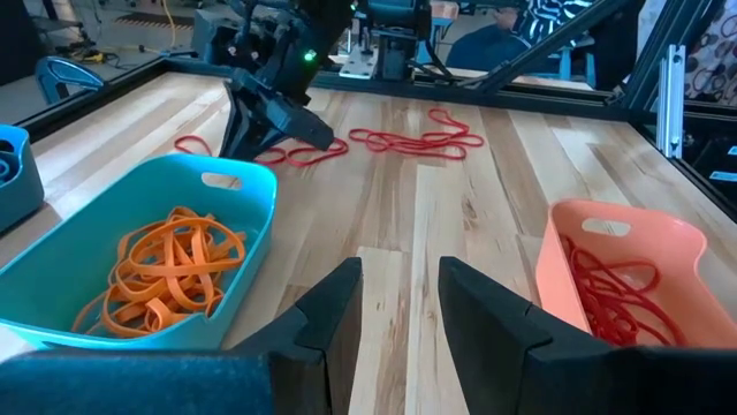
Move the end effector until it points at the teal basket at 54,277 — how far in each direction, sideways and vertical?
Left 187 millimetres and down 50 millimetres
Does the orange basket at 623,232 appear on the left or right relative to the tool tip?
Right
Along the viewing direction, how far away is the teal basket at 54,277?
About 206 millimetres
Tool tip moves 300 millimetres along its heading. Still short of the orange basket at 623,232 afterwards?
No
